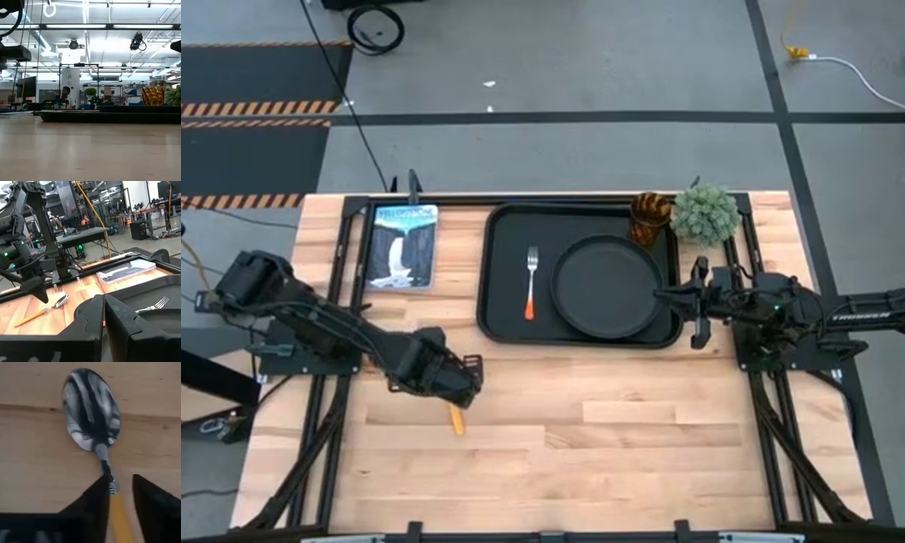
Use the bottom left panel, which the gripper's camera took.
For a straight-on approach to the spoon at pixel (x=92, y=409), shift the end effector 1 inch to the left and 2 inches up.
The yellow-orange handle at pixel (x=117, y=516) sits 3 inches from the gripper's fingertips.
